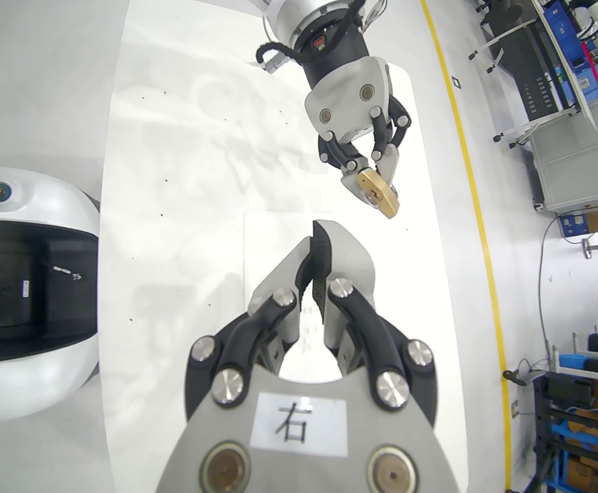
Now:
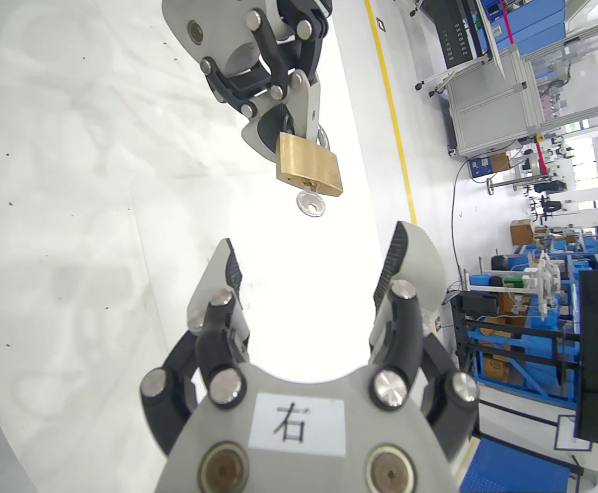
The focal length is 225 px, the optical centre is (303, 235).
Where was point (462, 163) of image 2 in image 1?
[551, 220]
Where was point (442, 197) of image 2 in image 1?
[527, 257]
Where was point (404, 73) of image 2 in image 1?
[481, 126]
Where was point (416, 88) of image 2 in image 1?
[495, 139]
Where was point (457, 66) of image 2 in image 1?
[540, 119]
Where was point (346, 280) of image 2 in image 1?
[414, 326]
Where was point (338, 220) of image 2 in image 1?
[410, 263]
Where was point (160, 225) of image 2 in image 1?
[260, 246]
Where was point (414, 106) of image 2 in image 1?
[492, 157]
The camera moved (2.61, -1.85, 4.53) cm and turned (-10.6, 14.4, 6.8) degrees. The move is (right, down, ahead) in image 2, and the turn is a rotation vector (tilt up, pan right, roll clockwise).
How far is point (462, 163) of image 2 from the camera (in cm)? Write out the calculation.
Same point in image 1: (551, 220)
Lens distortion: too large to triangulate
Estimated depth: about 322.3 cm
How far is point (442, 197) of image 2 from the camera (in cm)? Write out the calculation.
Same point in image 1: (527, 257)
Lens distortion: too large to triangulate
Estimated depth: about 267.2 cm
